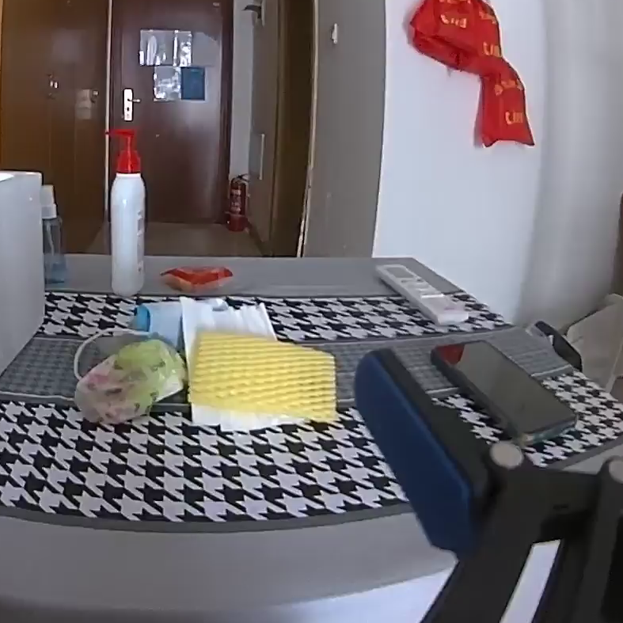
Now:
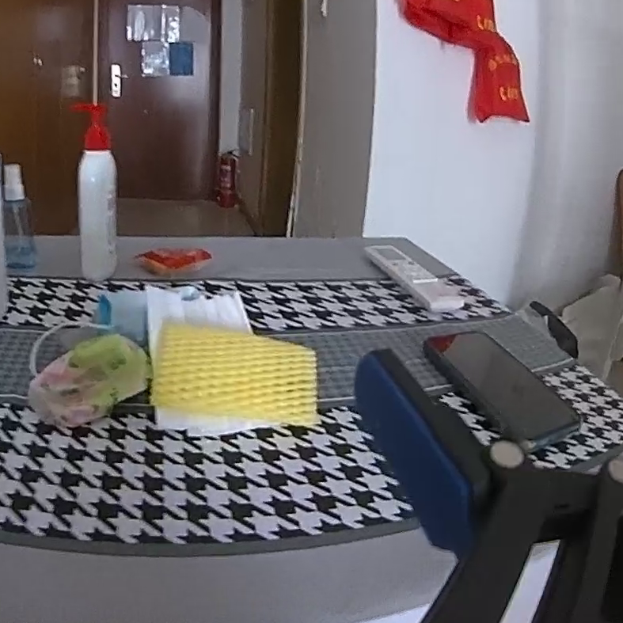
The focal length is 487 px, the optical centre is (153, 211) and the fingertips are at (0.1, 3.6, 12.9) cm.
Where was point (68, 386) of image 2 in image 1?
[112, 387]
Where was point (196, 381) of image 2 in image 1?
[229, 381]
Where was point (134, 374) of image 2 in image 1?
[172, 375]
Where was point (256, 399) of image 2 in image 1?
[283, 397]
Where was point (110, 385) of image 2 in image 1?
[150, 385]
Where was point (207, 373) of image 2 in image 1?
[238, 374]
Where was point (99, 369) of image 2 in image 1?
[140, 371]
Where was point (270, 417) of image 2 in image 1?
[295, 414]
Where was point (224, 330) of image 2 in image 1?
[252, 337]
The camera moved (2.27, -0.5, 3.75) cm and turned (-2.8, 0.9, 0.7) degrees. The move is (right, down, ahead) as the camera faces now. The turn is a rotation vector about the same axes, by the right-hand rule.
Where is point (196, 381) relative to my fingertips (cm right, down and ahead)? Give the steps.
In image 1: (229, 381)
Lens distortion: too large to triangulate
Estimated depth ≈ 30.6 cm
Right of the camera ≈ 2.9 cm
Down from the camera ≈ 11.2 cm
Offset = (right, down, depth) − fingertips = (2.9, 11.2, 30.6) − (0.1, 3.6, 12.9) = (2.8, 7.6, 17.7) cm
Between the fingers? no
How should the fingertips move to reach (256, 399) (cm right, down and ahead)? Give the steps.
In image 1: (283, 397)
Lens distortion: too large to triangulate
Estimated depth ≈ 29.8 cm
Right of the camera ≈ 6.8 cm
Down from the camera ≈ 12.3 cm
Offset = (right, down, depth) − fingertips = (6.8, 12.3, 29.8) − (0.1, 3.6, 12.9) = (6.7, 8.7, 16.9) cm
Between the fingers? no
